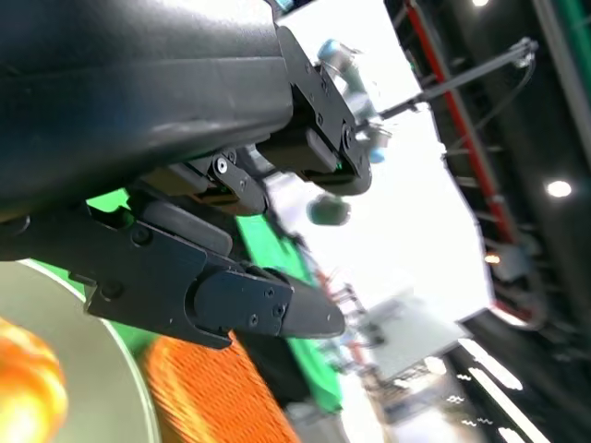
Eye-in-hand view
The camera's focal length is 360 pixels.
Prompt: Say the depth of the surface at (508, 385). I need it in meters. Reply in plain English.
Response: 4.72 m or so.

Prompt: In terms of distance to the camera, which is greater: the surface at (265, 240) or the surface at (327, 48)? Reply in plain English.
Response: The surface at (327, 48), by depth.

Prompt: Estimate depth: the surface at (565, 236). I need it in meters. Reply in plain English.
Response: Looks like 3.24 m.

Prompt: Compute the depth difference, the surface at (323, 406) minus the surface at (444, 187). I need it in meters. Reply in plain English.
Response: -1.08 m.

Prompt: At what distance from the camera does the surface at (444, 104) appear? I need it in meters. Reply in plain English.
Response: I'd estimate 3.66 m.

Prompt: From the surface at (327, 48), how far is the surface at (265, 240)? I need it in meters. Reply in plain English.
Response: approx 0.98 m

